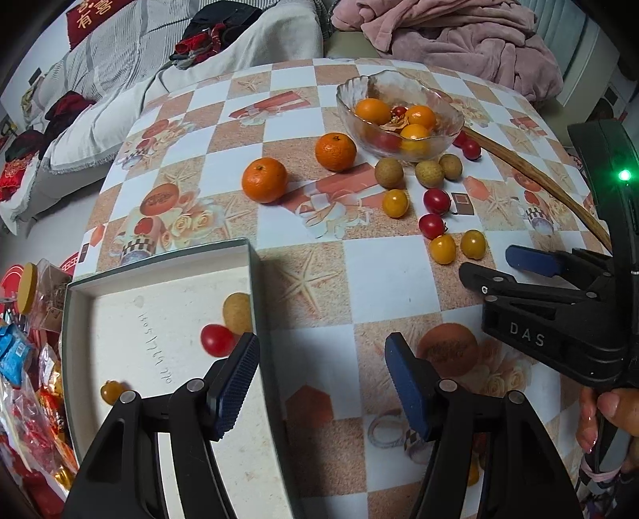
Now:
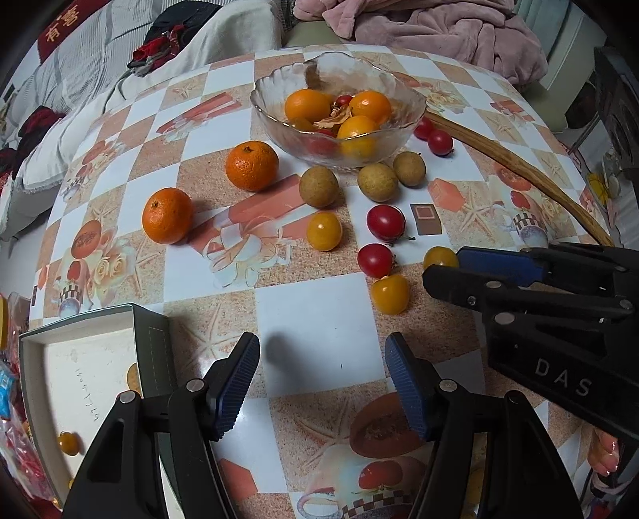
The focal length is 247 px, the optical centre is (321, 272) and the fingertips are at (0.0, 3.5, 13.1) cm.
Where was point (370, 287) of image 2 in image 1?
[428, 245]
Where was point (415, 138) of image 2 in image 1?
[452, 145]
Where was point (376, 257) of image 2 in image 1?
[433, 223]
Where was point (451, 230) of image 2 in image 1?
[480, 213]
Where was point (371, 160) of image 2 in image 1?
[424, 157]
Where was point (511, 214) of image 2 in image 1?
[524, 207]
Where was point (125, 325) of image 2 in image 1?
[219, 266]
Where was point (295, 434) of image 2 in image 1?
[374, 356]
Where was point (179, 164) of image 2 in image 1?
[261, 144]
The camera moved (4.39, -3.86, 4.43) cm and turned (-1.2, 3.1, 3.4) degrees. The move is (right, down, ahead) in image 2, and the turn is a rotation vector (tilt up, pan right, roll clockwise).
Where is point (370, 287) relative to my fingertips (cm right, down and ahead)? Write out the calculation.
Match in image 1: (428, 245)
Lens distortion: small
Corrected for the turn = (428, 245) rotated by (1.2, -3.1, -3.4) degrees = (411, 235)
Parallax in y = 235 − 287 = -52 px
Pixels from centre = 235 − 272 = -37 px
Depth = (focal length × move down − pixels from centre × move ahead) / parallax = (247 × (-3.86) − (-37) × 4.43) / (-52) = (-953.42 − (-163.91)) / (-52) = -789.51 / (-52) = 15.2 cm
Right of the camera = (x − centre x) × depth / focal length = (370 − 321) × 15.2 / 247 = 3.0 cm
Down from the camera = (y − centre y) × depth / focal length = (287 − 272) × 15.2 / 247 = 0.9 cm
From the fingertips = (right, down, depth) − fingertips = (3.0, 0.9, 15.2) − (0.0, 3.5, 13.1) = (3.0, -2.6, 2.1) cm
Between the fingers? no
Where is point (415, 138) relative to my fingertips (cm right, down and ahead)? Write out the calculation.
Match in image 1: (452, 145)
Lens distortion: too large to triangulate
Depth ≈ 18.7 cm
Right of the camera ≈ 8.4 cm
Down from the camera ≈ -12.1 cm
From the fingertips = (right, down, depth) − fingertips = (8.4, -12.1, 18.7) − (0.0, 3.5, 13.1) = (8.4, -15.6, 5.6) cm
Between the fingers? no
